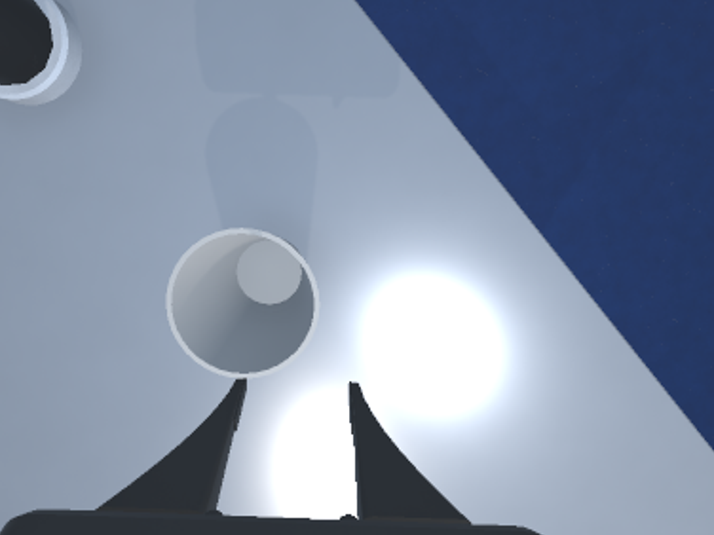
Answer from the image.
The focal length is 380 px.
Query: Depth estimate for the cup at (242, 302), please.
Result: 0.3 m.
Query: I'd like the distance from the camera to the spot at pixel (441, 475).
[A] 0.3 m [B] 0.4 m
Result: B
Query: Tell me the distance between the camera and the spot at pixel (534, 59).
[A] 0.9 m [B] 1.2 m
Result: B
